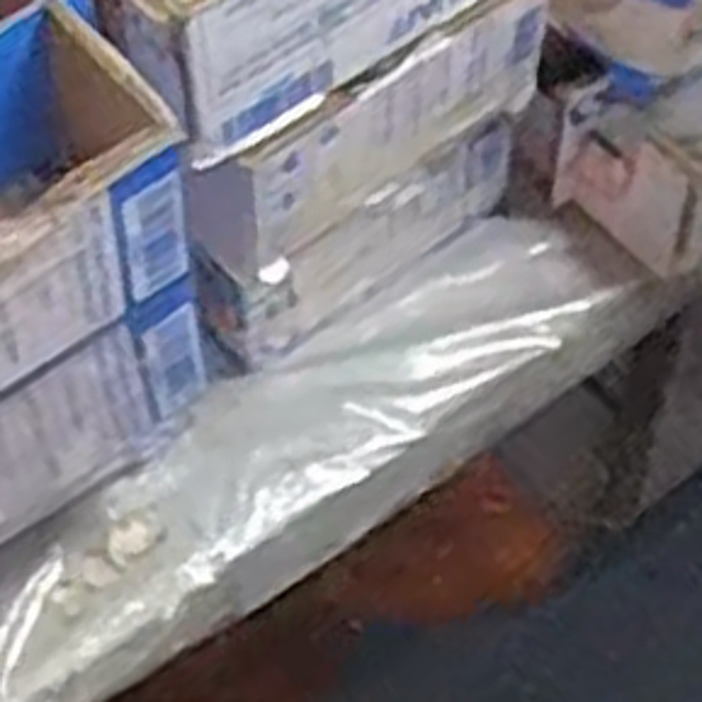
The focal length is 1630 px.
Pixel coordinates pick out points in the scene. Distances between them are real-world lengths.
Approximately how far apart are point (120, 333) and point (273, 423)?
16.1cm

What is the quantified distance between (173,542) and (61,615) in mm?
53

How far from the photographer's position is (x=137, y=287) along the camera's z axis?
0.520m

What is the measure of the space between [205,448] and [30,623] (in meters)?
0.103

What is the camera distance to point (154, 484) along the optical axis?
0.678 meters

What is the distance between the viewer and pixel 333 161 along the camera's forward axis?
61.4 centimetres

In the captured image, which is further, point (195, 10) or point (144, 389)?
point (144, 389)

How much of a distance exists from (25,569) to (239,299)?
5.39 inches

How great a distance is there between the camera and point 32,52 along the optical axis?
511 mm

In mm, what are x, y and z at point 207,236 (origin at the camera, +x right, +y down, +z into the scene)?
(-54, -43, 616)

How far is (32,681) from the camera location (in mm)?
631

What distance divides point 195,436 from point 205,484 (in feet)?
0.072

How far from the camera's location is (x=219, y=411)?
697 millimetres

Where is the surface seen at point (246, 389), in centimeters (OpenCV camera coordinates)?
(-4.5, 1.7, 70.0)

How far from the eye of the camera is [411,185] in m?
0.665

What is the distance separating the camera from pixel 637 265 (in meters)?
0.729

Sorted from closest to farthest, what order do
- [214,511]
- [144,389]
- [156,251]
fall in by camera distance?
[156,251] → [144,389] → [214,511]

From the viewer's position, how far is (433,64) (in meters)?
0.620

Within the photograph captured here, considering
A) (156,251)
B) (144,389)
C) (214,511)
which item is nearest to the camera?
(156,251)

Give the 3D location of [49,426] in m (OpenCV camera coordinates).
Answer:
(-0.101, 0.025, 0.543)

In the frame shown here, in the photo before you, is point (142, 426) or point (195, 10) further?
point (142, 426)

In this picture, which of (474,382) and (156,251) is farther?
(474,382)

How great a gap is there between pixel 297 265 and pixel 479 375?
9.7cm
